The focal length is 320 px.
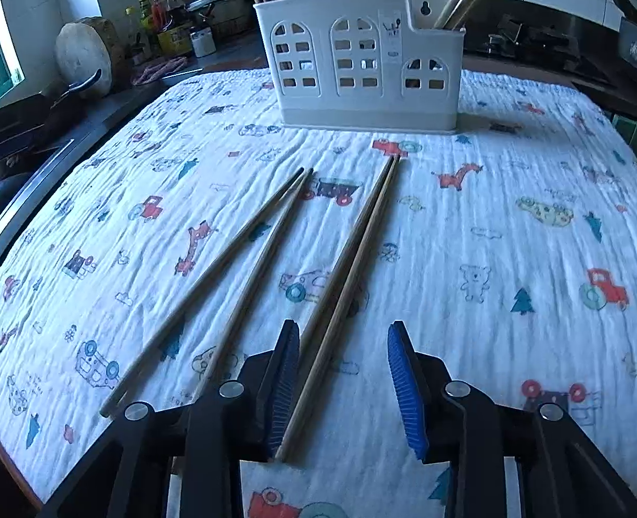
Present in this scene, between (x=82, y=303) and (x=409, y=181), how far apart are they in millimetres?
285

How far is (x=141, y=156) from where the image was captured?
1.163 ft

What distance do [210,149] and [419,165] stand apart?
0.219 meters

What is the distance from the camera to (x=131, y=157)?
0.361 m

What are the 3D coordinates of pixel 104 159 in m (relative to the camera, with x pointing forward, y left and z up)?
(0.378, 0.314, 0.140)

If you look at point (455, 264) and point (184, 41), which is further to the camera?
point (184, 41)

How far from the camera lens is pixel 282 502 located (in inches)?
4.60

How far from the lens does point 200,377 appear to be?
0.538ft

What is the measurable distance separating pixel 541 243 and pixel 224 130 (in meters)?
0.352

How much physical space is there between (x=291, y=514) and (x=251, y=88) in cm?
50.9

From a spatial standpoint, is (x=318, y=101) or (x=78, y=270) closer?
(x=78, y=270)

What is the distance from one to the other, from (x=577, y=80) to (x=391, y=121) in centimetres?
56.2

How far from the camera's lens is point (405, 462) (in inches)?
4.78

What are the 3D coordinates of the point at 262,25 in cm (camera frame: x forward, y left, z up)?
(24.5, 5.8, 22.1)

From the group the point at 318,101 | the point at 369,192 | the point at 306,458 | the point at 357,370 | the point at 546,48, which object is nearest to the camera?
the point at 306,458

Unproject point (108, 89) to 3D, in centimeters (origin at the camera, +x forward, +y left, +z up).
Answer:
(72.4, 65.1, 50.3)

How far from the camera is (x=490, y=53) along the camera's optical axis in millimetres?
532

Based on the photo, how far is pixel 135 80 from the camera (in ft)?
2.353

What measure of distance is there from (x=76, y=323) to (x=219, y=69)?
573 mm

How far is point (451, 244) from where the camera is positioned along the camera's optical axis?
0.641 feet

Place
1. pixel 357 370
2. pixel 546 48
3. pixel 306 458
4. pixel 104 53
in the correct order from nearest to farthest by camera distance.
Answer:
1. pixel 306 458
2. pixel 357 370
3. pixel 546 48
4. pixel 104 53

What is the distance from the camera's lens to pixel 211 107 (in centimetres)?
42.0

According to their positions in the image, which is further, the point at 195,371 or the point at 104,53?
the point at 104,53
